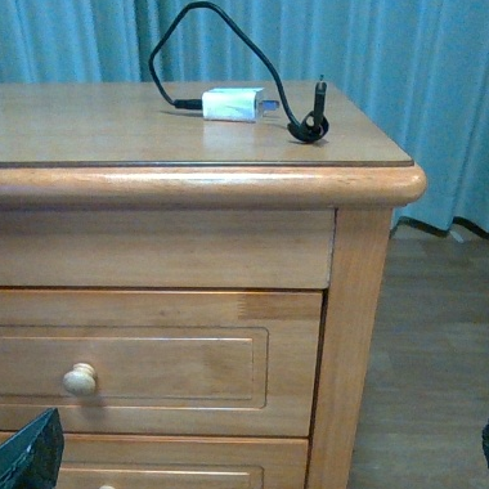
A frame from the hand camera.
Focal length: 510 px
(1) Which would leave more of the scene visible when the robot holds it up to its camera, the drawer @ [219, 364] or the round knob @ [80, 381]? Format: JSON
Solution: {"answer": "the round knob"}
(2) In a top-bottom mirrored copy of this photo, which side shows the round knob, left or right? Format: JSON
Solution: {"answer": "left"}
